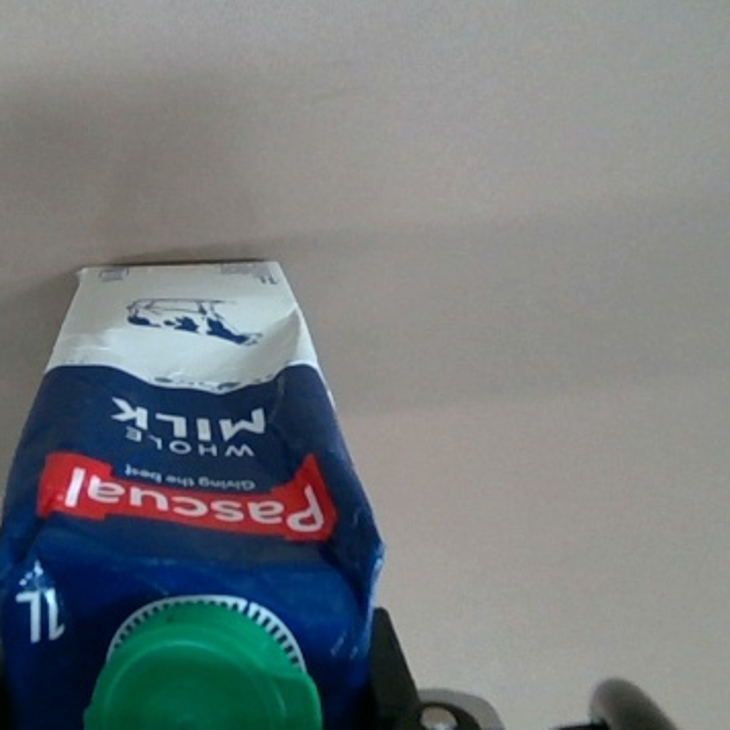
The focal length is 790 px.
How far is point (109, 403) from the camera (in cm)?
16.5
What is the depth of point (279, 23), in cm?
27.3
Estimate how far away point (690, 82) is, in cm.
29.3
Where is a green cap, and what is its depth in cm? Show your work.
Pixel: (201, 716)
Opposite edges: (84, 715), (322, 715)
Apparent size = 322 − 84 = 238 px
Real size ≈ 3.4 cm
Distance = focal length × real size ÷ apparent size = 790 × 3.4 ÷ 238 = 11.3 cm
